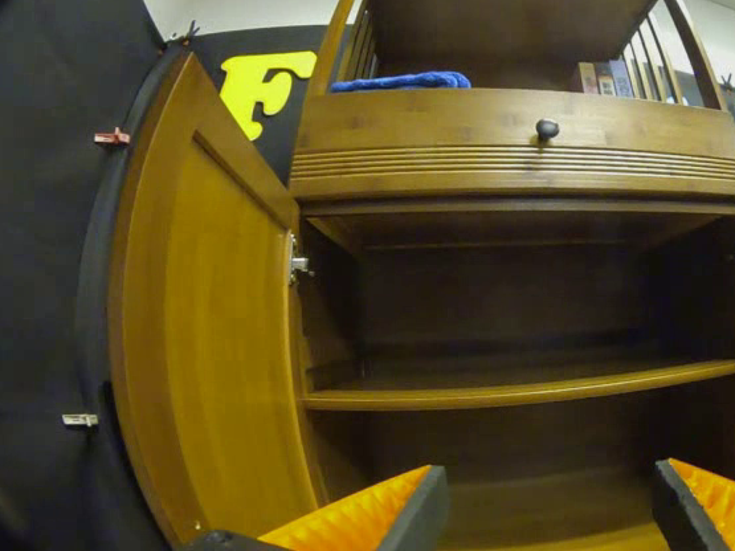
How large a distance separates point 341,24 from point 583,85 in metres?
0.484

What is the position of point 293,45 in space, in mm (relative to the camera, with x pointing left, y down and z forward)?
(274, -694, 1022)

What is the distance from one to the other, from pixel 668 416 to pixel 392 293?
593mm

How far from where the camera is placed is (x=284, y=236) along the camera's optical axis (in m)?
0.428

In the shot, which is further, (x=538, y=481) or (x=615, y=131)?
(x=538, y=481)

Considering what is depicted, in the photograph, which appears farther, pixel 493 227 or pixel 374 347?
pixel 374 347

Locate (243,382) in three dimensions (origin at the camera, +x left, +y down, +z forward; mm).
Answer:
(99, 86, 301)

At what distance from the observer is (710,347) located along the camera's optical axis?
1.516 ft

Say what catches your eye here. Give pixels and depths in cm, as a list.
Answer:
- blue cloth (397, 81): 51.5 cm
- dark knob (548, 130): 40.5 cm
- wooden shoe cabinet (517, 172): 42.2 cm
- bare shelf (530, 388): 40.4 cm

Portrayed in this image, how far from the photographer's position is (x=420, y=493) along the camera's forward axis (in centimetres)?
12.6

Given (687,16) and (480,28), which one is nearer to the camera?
(687,16)

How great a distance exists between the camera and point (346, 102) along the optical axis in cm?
48.0

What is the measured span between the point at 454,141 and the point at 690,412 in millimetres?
621

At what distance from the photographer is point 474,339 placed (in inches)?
29.88

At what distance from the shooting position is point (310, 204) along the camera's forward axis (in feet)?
1.538

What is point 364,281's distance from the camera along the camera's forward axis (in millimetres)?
810

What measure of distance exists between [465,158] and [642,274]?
510mm

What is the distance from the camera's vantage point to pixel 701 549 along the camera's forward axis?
5.9 cm
